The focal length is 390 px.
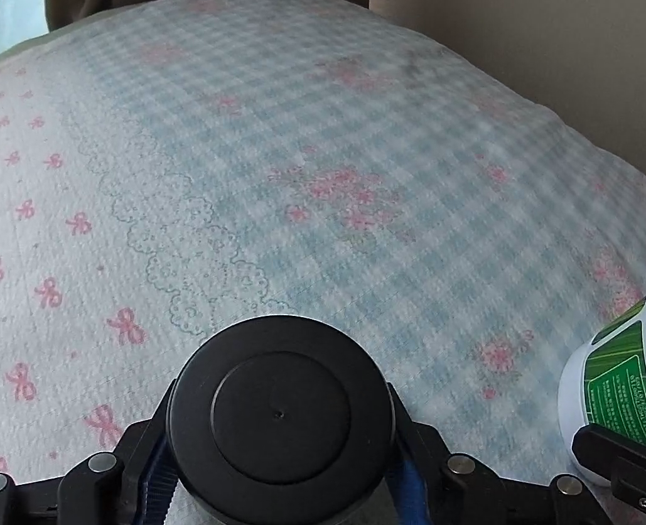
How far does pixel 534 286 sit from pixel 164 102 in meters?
0.225

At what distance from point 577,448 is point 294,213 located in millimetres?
148

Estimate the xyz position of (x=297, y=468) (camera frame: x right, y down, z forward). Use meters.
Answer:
(-0.004, 0.039, 0.067)

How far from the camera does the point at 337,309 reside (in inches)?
5.50

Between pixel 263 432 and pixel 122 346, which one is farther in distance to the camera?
pixel 122 346

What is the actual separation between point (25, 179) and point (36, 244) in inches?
2.20

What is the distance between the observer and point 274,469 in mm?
66

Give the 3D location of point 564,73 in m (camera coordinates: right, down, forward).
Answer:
(0.321, -0.251, 0.393)

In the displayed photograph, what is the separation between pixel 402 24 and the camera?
54.5 centimetres

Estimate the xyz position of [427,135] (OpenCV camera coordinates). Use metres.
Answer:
(0.062, -0.074, 0.212)

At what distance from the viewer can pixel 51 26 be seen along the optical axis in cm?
37.2

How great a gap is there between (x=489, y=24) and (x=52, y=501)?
623 mm

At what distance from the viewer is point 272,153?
0.612 feet

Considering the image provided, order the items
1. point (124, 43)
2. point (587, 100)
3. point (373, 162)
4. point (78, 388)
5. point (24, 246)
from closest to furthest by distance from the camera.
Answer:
point (78, 388), point (24, 246), point (373, 162), point (124, 43), point (587, 100)

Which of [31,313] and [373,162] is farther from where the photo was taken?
[373,162]

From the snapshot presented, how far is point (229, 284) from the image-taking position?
140 mm

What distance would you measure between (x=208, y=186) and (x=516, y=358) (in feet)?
0.492

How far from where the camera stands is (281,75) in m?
0.238

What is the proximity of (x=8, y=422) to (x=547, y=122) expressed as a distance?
1.250 feet

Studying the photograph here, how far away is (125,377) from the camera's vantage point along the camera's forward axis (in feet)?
0.373

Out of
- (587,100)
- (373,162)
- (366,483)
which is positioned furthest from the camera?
(587,100)

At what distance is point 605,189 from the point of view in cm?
21.7

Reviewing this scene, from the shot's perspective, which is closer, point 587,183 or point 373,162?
point 373,162
